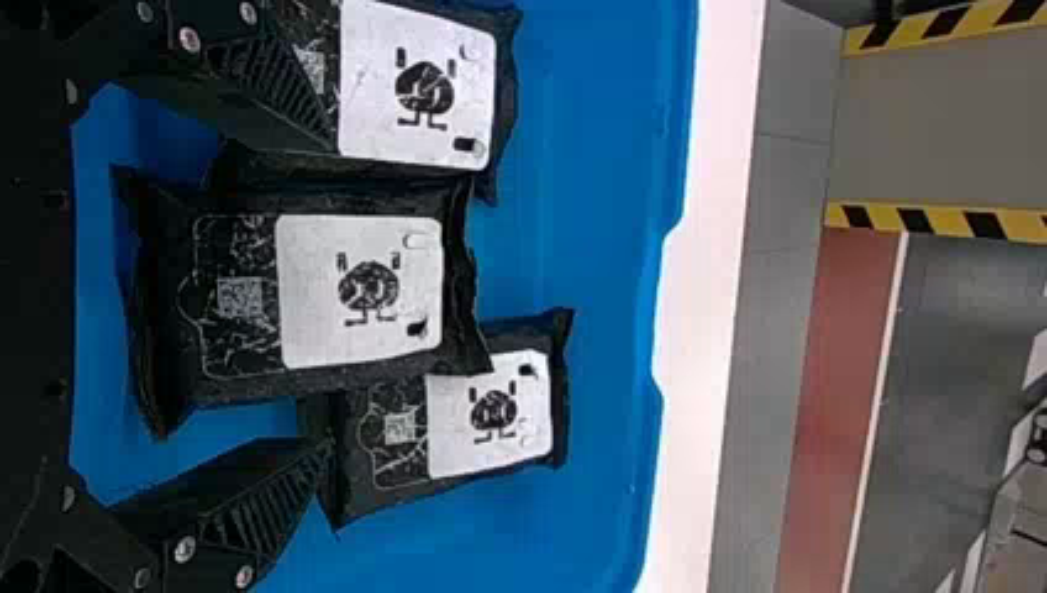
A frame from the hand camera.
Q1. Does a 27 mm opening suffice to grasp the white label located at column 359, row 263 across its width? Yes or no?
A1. no

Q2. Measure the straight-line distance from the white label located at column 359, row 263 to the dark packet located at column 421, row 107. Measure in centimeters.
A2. 6.5 cm

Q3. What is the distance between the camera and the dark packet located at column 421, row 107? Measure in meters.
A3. 0.208 m

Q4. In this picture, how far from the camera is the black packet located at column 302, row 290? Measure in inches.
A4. 7.6 in

